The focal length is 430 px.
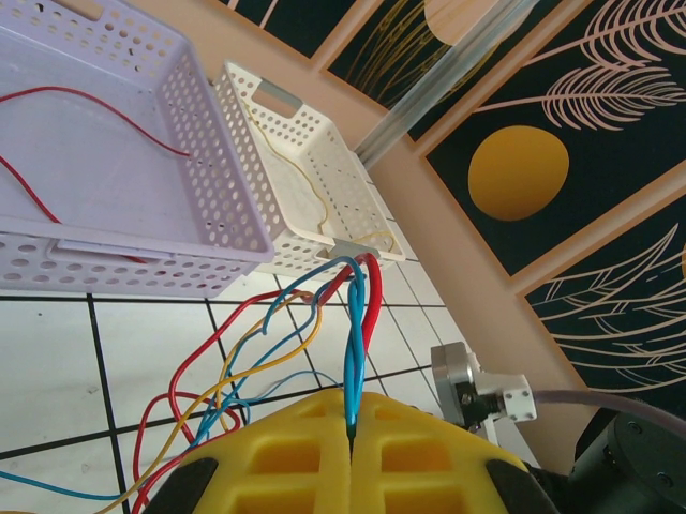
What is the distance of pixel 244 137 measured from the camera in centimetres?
47.5

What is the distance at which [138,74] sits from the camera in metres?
0.503

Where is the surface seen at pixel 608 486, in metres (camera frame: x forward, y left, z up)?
(0.220, -0.140, -0.119)

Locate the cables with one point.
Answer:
(355, 316)

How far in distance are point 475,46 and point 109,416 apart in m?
0.857

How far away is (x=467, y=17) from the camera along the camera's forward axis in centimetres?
78.4

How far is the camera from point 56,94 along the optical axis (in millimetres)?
409

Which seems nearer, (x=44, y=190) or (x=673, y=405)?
(x=44, y=190)

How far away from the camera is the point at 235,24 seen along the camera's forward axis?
0.607 metres

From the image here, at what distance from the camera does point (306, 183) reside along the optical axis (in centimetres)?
66.2

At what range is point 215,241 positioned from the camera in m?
0.409

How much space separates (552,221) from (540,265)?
0.078m

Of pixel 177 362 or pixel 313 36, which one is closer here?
pixel 177 362

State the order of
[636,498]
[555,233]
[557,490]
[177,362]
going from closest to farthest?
[636,498] → [557,490] → [177,362] → [555,233]

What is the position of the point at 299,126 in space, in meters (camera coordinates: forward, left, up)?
(0.669, 0.065, 0.210)

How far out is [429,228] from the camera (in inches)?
34.28

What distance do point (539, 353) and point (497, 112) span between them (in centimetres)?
45.0

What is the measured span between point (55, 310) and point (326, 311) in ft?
0.932
